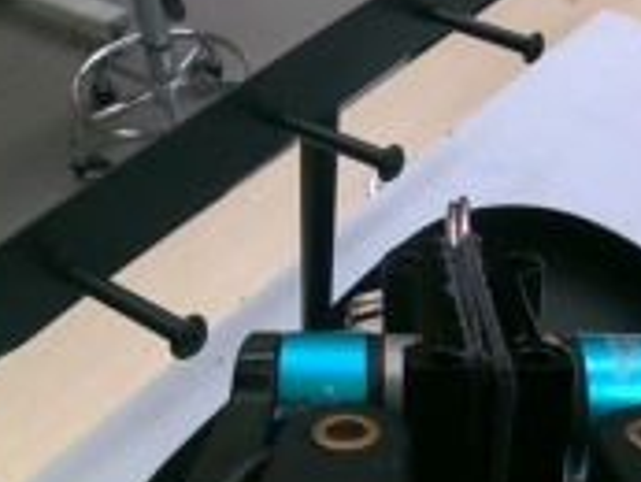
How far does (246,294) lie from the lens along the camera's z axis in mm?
431

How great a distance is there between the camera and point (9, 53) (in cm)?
184.8

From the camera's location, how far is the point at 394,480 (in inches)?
2.54

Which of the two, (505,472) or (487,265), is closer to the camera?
(505,472)

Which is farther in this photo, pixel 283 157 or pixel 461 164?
pixel 283 157

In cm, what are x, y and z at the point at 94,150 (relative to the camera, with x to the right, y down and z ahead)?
(-41.6, -16.8, 153.6)

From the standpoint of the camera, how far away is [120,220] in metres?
0.185

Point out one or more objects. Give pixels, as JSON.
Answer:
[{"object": "thin metal ring", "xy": [465, 216]}]

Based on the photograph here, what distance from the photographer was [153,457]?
0.347 metres

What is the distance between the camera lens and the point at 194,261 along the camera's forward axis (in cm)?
45.2

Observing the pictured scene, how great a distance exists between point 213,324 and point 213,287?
2.7 centimetres

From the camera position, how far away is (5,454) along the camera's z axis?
0.372 meters

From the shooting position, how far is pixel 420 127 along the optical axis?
52.4 centimetres

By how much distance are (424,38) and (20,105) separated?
1.608 m

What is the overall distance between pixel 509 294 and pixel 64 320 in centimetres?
36.6

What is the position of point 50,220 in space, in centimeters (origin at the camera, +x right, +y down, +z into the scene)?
(-5.5, -0.4, 17.1)

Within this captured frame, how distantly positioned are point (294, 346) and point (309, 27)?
1855 mm

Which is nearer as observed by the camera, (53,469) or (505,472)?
(505,472)
